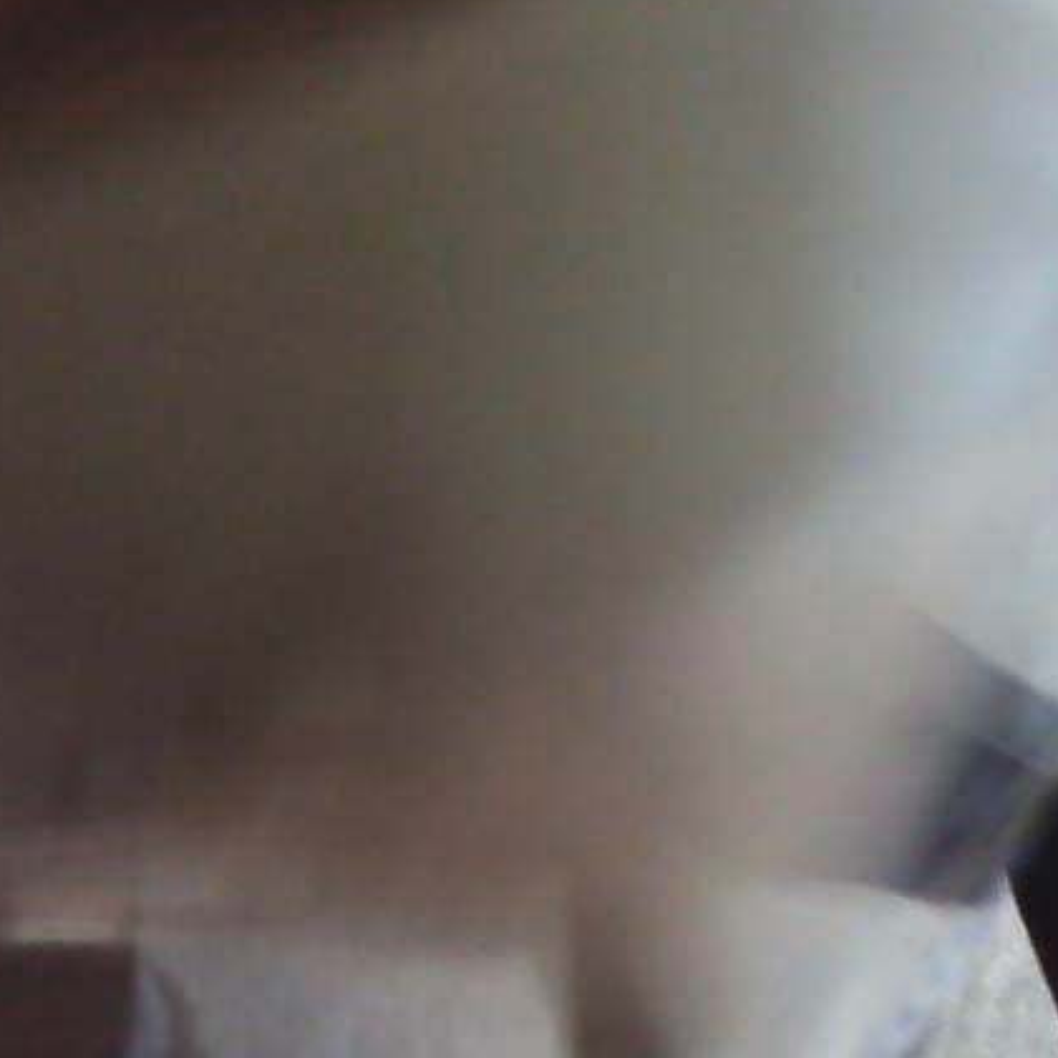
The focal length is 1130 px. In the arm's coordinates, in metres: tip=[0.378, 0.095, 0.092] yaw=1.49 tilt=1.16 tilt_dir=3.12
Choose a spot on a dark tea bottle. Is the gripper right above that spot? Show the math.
Dark tea bottle: pixel (328, 353)
Where the gripper would land: (705, 958)
Offset right in the picture ≈ -0.058 m
Offset up in the picture ≈ 0.086 m
Picture right, in the arm's axes = (cos(yaw), sin(yaw)) = (cos(1.49), sin(1.49)) = (0.081, 0.997)
Picture up, in the arm's axes = (-sin(yaw), cos(yaw)) = (-0.997, 0.081)
Move = offset right * picture right + offset up * picture up = -0.058 * (0.081, 0.997) + 0.086 * (-0.997, 0.081) = (-0.090, -0.051) m
Goal = tip + move = (0.378, 0.095) + (-0.090, -0.051) = (0.288, 0.044) m
Length of the move = sqrt((-0.090)^2 + (-0.051)^2) = 0.103 m
Lined up (within 0.02 m)? 0.103 >= 0.02, so no
